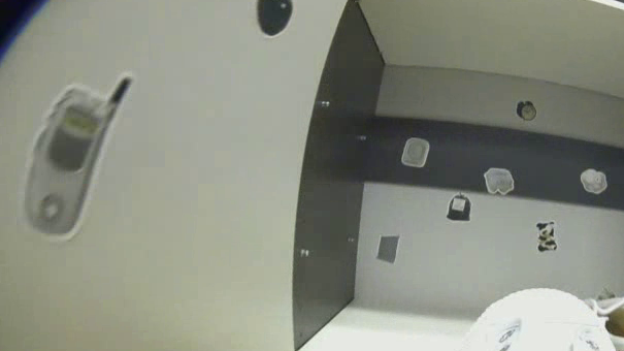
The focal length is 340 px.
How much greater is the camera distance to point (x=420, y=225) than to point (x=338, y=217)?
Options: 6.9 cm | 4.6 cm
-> 6.9 cm
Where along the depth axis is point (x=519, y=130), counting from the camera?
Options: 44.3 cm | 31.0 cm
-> 44.3 cm
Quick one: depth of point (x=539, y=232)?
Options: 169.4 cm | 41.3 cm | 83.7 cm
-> 41.3 cm
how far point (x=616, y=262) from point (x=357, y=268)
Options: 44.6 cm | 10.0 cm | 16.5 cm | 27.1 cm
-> 44.6 cm
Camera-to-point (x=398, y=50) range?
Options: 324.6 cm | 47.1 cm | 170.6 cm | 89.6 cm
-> 47.1 cm
